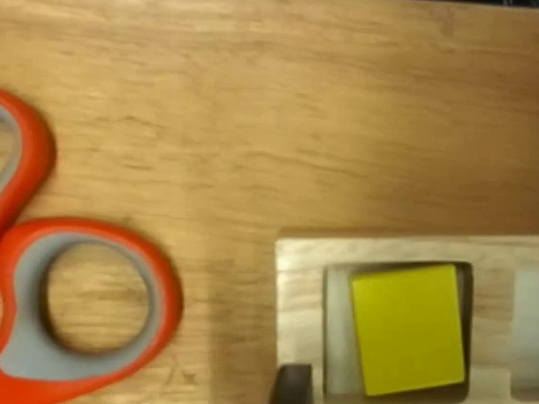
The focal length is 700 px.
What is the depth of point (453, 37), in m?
0.178
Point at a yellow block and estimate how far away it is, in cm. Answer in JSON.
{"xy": [408, 298], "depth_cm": 17.3}
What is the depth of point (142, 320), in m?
0.184
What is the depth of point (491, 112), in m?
0.182
